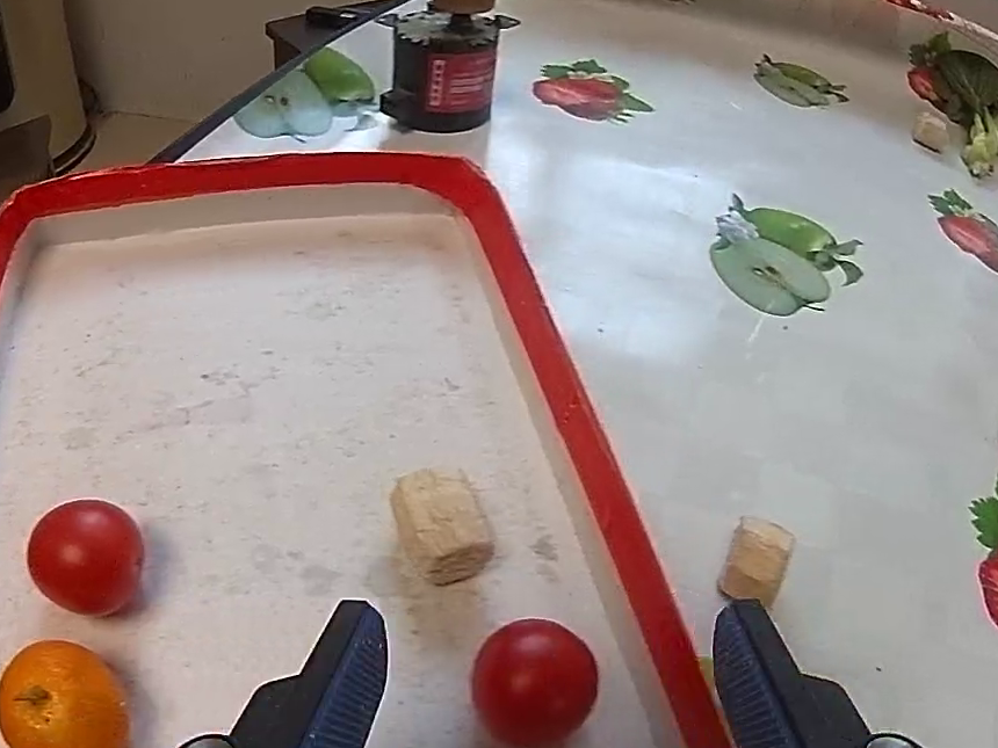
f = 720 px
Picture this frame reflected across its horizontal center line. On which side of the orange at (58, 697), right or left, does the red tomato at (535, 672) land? Right.
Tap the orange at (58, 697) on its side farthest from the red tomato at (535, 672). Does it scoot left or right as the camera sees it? Right.
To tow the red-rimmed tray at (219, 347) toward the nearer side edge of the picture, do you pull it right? No.
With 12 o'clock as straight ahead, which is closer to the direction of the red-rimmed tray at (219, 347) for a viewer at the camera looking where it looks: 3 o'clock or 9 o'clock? 9 o'clock.
